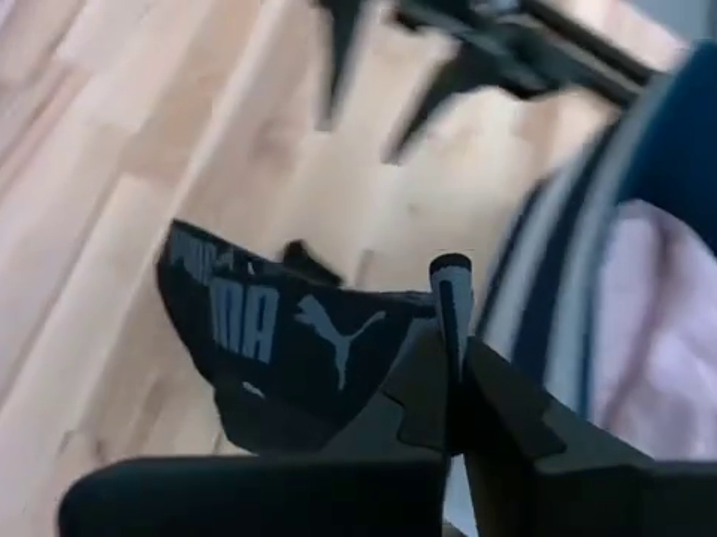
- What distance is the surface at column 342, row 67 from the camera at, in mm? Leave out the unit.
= 252
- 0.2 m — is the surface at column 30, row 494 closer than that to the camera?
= No
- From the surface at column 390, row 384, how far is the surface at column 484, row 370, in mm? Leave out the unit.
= 18
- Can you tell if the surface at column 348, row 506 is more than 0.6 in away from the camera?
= Yes
